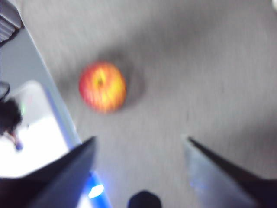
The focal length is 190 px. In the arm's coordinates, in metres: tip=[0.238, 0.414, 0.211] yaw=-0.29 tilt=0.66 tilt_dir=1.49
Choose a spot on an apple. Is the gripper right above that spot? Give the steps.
Apple: pixel (102, 86)
Where the gripper would land: (159, 150)
Offset right in the image ~ -0.082 m
Offset up in the image ~ 0.093 m
Image right, in the arm's axes = (cos(yaw), sin(yaw)) = (cos(-0.29), sin(-0.29)) = (0.958, -0.286)
Image up, in the arm's axes = (-sin(yaw), cos(yaw)) = (0.286, 0.958)
Move = offset right * image right + offset up * image up = -0.082 * (0.958, -0.286) + 0.093 * (0.286, 0.958) = (-0.052, 0.113) m
Target = tip + move = (0.238, 0.414) + (-0.052, 0.113) = (0.186, 0.527) m
Distance to move = sqrt((-0.052)**2 + 0.113**2) = 0.124 m
Lined up (within 0.02 m)? 0.124 >= 0.02, so no
